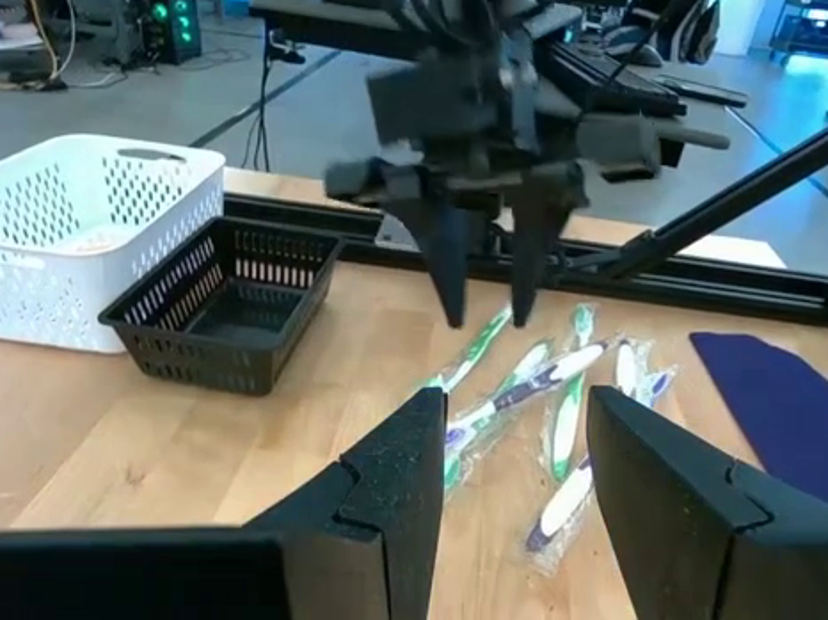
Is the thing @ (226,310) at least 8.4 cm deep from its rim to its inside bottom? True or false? false
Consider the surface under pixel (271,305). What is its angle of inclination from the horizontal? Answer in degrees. roughly 5°
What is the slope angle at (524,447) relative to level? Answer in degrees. roughly 0°
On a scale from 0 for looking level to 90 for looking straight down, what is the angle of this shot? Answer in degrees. roughly 35°
